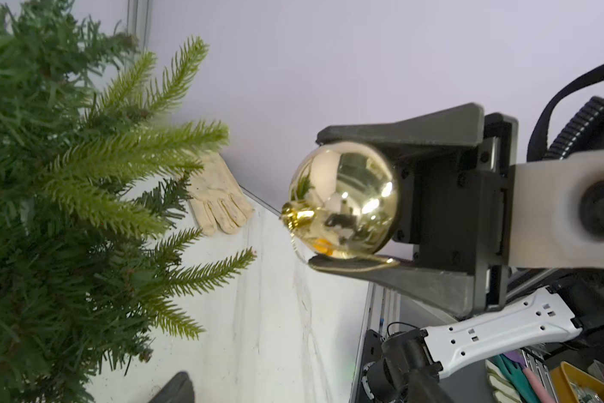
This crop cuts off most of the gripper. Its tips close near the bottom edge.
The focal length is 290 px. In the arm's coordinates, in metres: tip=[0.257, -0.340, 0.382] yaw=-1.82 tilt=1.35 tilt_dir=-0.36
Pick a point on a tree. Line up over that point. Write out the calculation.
Tree: pixel (45, 273)
Where the gripper would land: below the picture
Offset right in the picture: about -0.139 m
Offset up in the picture: about 0.091 m
Picture right, in the arm's axes = (cos(yaw), sin(yaw)) = (cos(-1.82), sin(-1.82)) = (-0.247, -0.969)
Picture up, in the arm's axes = (-sin(yaw), cos(yaw)) = (0.969, -0.247)
Move = offset right * picture right + offset up * picture up = -0.139 * (-0.247, -0.969) + 0.091 * (0.969, -0.247) = (0.123, 0.112) m
New position = tip + move = (0.257, -0.340) + (0.123, 0.112) = (0.380, -0.228) m
Distance to move = sqrt(0.123^2 + 0.112^2) = 0.166 m
Lined up to begin with (within 0.02 m)? 0.166 >= 0.02, so no
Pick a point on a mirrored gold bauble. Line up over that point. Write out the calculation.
Mirrored gold bauble: pixel (339, 212)
Where the gripper would land: below the picture
Offset right in the picture: about 0.004 m
Offset up in the picture: about 0.061 m
Picture right, in the arm's axes = (cos(yaw), sin(yaw)) = (cos(-1.82), sin(-1.82)) = (-0.247, -0.969)
Picture up, in the arm's axes = (-sin(yaw), cos(yaw)) = (0.969, -0.247)
Move = offset right * picture right + offset up * picture up = 0.004 * (-0.247, -0.969) + 0.061 * (0.969, -0.247) = (0.058, -0.019) m
New position = tip + move = (0.257, -0.340) + (0.058, -0.019) = (0.315, -0.359) m
Distance to move = sqrt(0.058^2 + (-0.019)^2) = 0.061 m
Lined up to begin with (within 0.02 m)? 0.061 >= 0.02, so no
